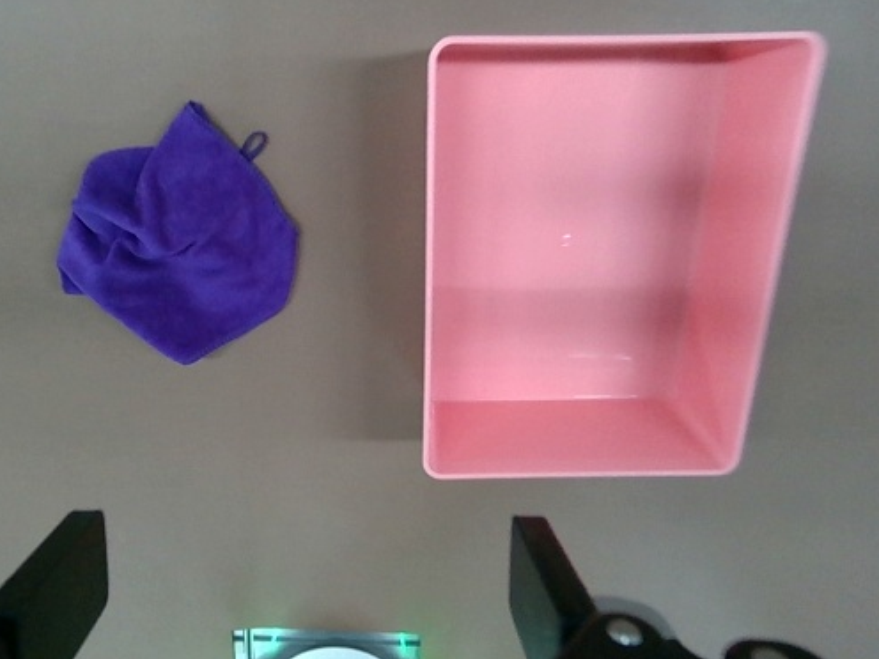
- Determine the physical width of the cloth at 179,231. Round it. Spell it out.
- Seventeen centimetres.
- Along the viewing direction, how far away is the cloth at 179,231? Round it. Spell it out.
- Fifty-four centimetres.
